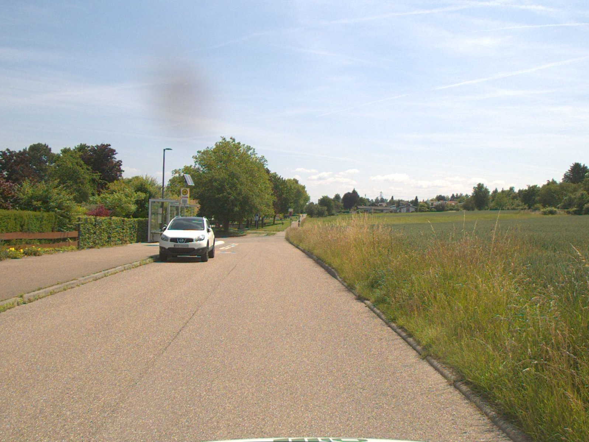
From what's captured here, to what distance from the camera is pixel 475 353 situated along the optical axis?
571cm

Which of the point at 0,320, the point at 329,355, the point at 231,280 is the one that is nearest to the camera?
the point at 329,355

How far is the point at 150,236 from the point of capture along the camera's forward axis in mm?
35745

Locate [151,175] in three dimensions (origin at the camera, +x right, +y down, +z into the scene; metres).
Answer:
(-10.02, -3.01, 41.62)

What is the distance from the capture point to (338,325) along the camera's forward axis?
8.64 m

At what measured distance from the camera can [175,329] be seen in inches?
328

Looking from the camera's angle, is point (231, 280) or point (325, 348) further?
point (231, 280)

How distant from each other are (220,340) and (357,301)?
4202mm

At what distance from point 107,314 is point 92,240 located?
18003 mm

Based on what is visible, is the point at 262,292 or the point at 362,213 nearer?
the point at 262,292

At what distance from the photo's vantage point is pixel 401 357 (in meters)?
6.68

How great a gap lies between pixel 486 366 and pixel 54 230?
1973 centimetres

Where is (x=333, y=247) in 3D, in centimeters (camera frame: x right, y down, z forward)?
(123, 79, 1876)

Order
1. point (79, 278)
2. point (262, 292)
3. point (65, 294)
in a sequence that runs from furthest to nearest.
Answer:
point (79, 278) > point (262, 292) > point (65, 294)

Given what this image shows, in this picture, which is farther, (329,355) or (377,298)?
(377,298)

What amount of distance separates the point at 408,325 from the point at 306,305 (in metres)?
3.01

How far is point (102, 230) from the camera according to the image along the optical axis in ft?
91.0

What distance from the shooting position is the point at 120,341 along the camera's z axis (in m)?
7.37

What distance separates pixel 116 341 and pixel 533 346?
496cm

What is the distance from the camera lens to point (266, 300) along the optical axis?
11.3 meters

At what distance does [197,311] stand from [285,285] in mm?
4353

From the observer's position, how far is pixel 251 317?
9284 mm

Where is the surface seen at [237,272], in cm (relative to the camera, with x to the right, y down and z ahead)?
(-167, 143, 1736)
